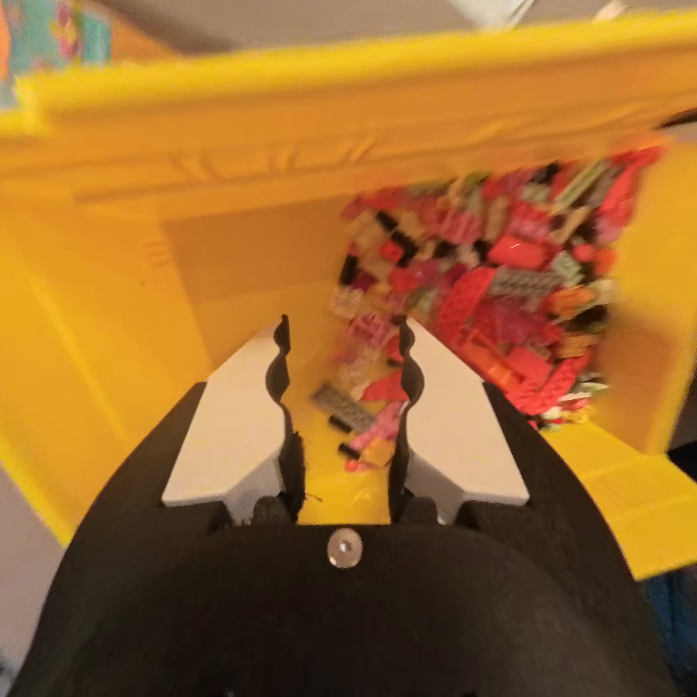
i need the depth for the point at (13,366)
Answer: About 3 in.
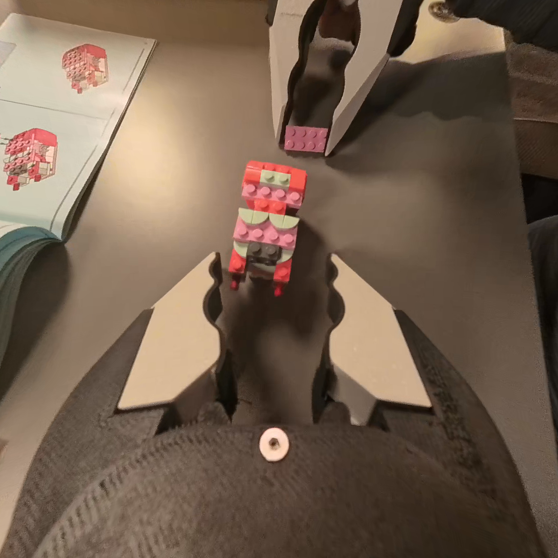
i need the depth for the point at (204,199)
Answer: About 7 in.
